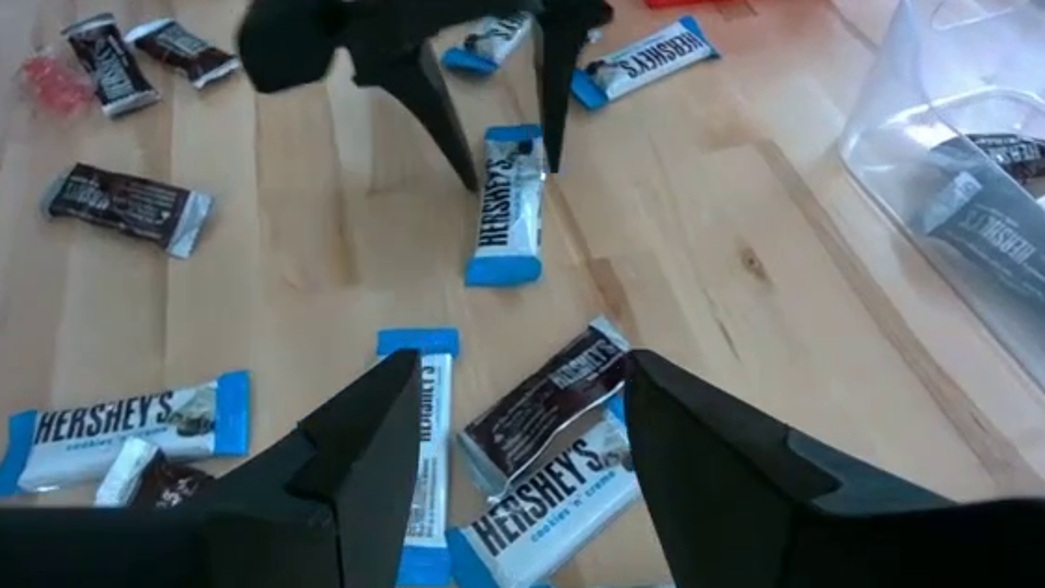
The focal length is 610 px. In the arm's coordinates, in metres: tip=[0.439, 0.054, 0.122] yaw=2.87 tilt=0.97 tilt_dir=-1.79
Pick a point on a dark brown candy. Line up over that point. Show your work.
Dark brown candy: at (155, 211)
Spot straight below the gripper: (539, 532)
Error right in the image ≈ -0.173 m
Error up in the image ≈ 0.142 m
Image right, in the arm's axes = (cos(yaw), sin(yaw)) = (cos(2.87), sin(2.87)) = (-0.963, 0.268)
Image up, in the arm's axes = (-sin(yaw), cos(yaw)) = (-0.268, -0.963)
Move = error right × image right + error up × image up = -0.173 × (-0.963, 0.268) + 0.142 × (-0.268, -0.963) = (0.129, -0.183) m
Target = tip + move = (0.439, 0.054) + (0.129, -0.183) = (0.568, -0.129) m
Length of the move = √(0.129² + (-0.183)²) = 0.224 m
Lined up already (within 0.02 m)? 0.224 ≥ 0.02, so no
